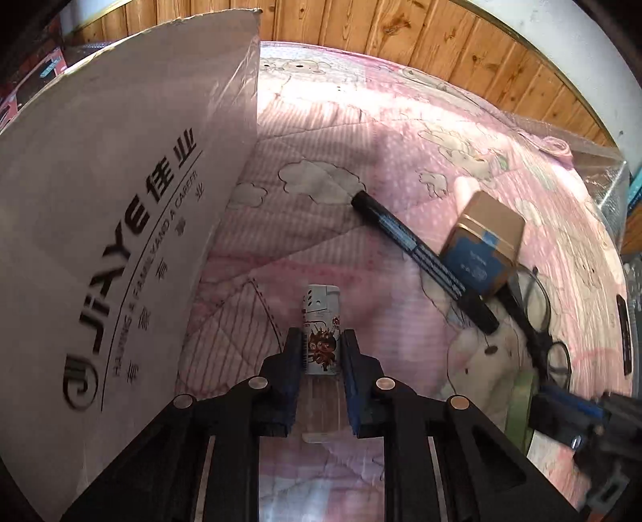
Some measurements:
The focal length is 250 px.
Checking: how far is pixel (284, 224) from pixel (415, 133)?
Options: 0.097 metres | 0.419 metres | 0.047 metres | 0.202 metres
0.202 metres

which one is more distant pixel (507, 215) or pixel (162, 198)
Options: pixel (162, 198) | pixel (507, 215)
pixel (507, 215)

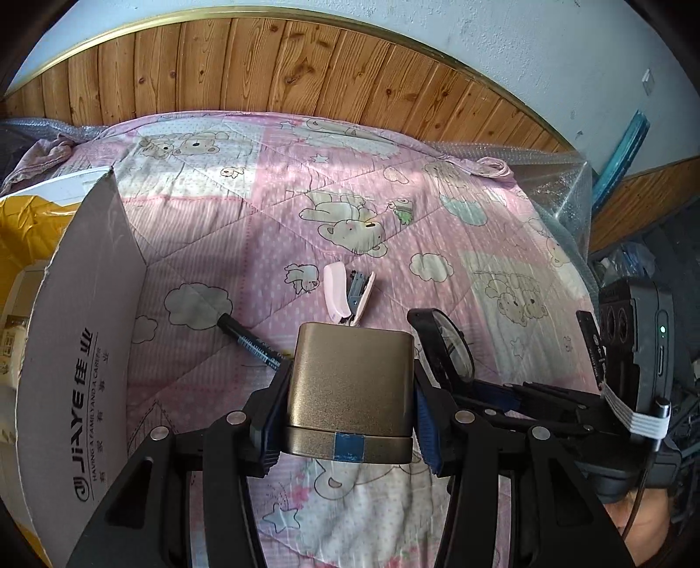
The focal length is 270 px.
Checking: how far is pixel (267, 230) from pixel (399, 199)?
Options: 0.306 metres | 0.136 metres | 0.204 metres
0.204 metres

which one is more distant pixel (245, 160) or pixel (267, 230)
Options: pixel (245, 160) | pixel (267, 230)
pixel (245, 160)

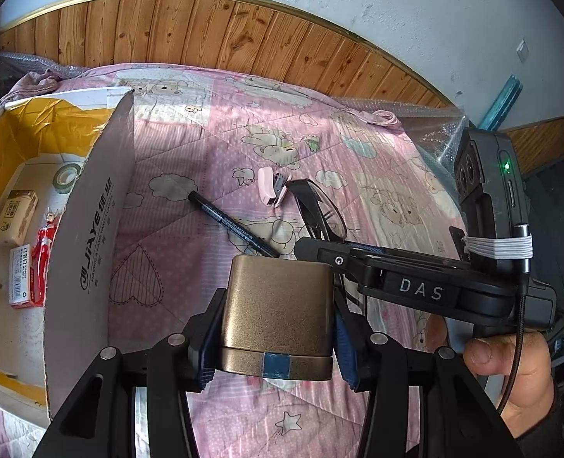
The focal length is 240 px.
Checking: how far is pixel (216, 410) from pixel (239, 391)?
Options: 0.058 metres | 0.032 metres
0.032 metres

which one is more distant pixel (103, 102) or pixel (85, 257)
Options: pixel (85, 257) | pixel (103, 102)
pixel (103, 102)

